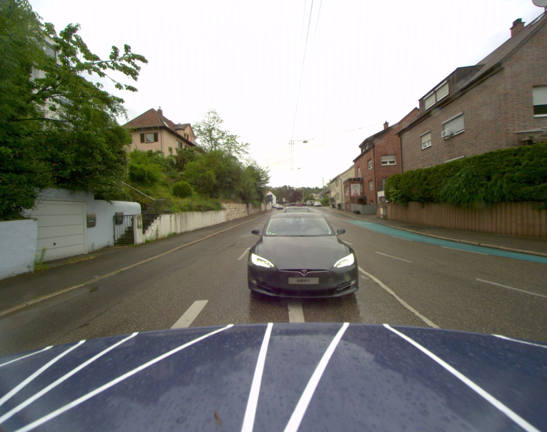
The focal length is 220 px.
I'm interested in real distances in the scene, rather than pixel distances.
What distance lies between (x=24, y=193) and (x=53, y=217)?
247 centimetres

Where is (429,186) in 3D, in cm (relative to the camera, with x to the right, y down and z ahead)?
(998, -194, 1451)

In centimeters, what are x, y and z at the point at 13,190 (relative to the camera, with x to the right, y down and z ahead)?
(-663, -64, 564)

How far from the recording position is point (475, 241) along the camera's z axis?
10.3 meters

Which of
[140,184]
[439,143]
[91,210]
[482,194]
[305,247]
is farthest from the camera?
[439,143]

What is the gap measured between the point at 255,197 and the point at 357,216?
2042 centimetres

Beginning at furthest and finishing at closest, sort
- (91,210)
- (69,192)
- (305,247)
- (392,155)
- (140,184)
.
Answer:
(392,155), (140,184), (91,210), (69,192), (305,247)

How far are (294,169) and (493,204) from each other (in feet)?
109

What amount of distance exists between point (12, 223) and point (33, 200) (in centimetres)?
74

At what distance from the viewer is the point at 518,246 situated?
9.01 meters

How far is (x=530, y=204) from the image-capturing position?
9856 mm

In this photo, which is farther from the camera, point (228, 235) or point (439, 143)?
point (439, 143)

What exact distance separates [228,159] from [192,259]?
23.2 meters

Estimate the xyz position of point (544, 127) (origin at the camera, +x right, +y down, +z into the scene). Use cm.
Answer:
(1405, -458, 1172)

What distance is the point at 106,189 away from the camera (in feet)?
29.1

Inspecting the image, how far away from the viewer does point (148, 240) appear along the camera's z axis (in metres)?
11.5

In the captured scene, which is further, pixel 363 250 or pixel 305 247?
pixel 363 250

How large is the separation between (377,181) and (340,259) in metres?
27.5

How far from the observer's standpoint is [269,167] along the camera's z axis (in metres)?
51.8

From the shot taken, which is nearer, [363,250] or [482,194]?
[363,250]

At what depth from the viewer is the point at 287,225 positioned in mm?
5315

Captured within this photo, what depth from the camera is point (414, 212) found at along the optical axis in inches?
642

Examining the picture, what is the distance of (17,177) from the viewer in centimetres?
571
